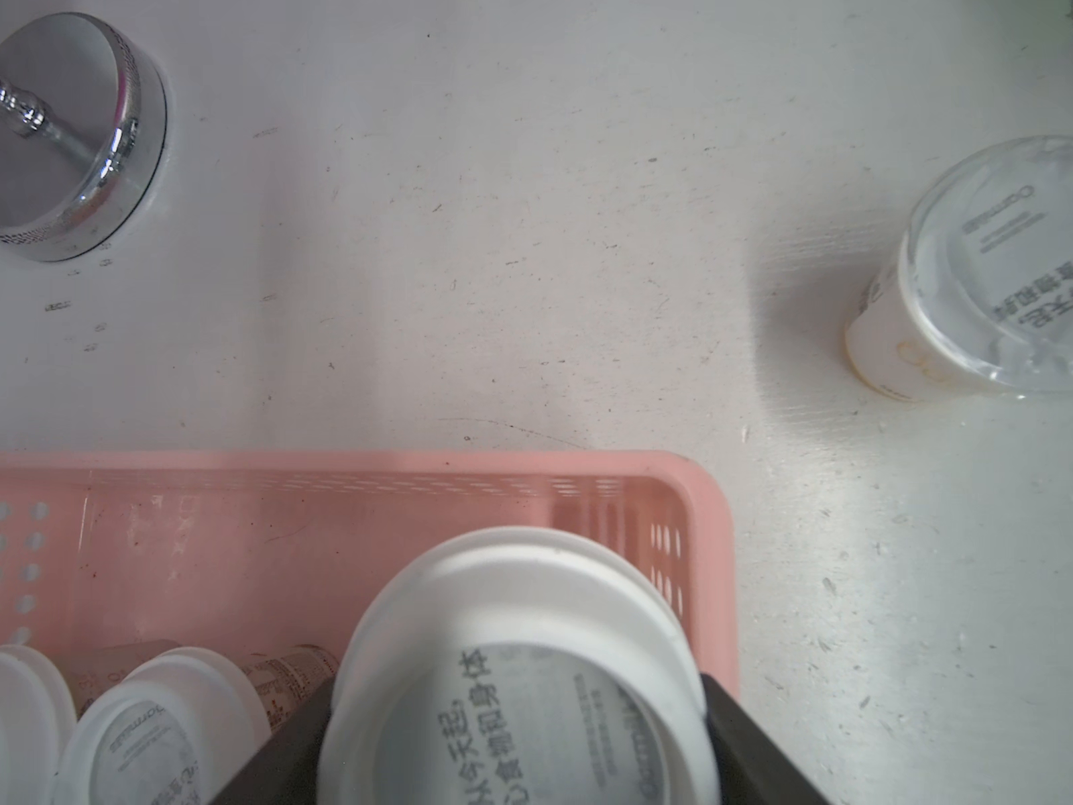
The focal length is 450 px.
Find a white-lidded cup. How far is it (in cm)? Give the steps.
Location: (518, 689)
Opposite edges: (341, 665), (695, 665)
Size in pixels = 695 − 341 = 354 px
True size ≈ 6.0 cm
Depth = focal length × true size / size in pixels = 450 × 6.0 / 354 = 7.6 cm
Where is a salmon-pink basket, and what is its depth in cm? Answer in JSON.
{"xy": [240, 555], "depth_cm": 23.6}
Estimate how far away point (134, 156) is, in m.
0.28
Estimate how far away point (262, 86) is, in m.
0.28
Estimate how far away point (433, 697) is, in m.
0.07
